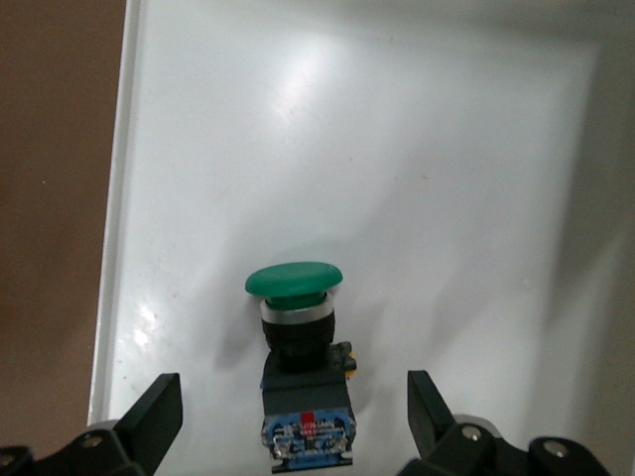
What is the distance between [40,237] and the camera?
9.78 inches

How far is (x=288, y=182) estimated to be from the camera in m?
0.181

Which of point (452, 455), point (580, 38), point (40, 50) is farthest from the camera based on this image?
point (40, 50)

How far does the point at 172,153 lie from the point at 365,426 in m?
0.163

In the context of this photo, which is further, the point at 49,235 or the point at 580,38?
the point at 49,235

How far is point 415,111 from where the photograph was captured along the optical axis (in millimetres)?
180

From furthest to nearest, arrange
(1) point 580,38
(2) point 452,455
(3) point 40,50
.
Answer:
1. (3) point 40,50
2. (1) point 580,38
3. (2) point 452,455

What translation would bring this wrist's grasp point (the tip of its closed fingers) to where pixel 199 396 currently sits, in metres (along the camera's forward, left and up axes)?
(0.024, 0.048, -0.017)

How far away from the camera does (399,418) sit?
190 millimetres

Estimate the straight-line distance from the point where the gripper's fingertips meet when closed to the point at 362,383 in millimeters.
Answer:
42

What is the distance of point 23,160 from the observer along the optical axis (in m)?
0.244

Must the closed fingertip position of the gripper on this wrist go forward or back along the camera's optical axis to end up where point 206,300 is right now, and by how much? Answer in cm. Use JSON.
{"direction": "forward", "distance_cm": 2.0}

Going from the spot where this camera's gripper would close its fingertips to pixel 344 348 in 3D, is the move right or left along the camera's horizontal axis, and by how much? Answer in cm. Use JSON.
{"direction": "right", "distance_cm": 2.2}

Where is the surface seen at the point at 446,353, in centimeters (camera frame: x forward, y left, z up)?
(18.8, -6.2, -5.6)

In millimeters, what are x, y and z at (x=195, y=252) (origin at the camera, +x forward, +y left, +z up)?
(182, 59, -6)

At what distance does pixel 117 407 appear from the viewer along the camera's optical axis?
0.618 ft

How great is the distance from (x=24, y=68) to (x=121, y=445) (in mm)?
247

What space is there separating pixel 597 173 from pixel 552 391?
11.0 centimetres

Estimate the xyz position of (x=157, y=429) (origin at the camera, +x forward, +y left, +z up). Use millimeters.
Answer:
(127, 54, -63)

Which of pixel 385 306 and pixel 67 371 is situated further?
pixel 67 371

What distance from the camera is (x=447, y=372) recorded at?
0.188 m

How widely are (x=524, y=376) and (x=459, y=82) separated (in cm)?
14.7

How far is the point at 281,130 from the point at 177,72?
2.15 inches

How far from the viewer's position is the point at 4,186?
0.245 meters

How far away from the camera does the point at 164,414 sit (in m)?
0.132

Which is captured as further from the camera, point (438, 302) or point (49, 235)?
point (49, 235)

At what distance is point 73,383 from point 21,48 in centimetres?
21.8
